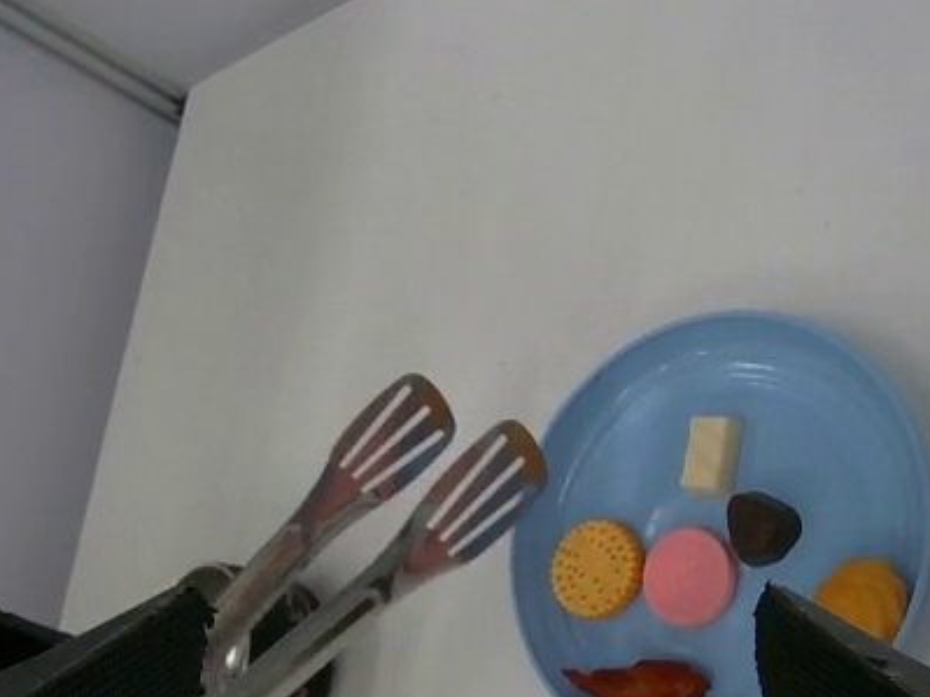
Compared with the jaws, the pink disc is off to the right.
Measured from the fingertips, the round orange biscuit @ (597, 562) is 0.288 m away.
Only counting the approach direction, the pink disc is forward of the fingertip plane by 0.144 m.
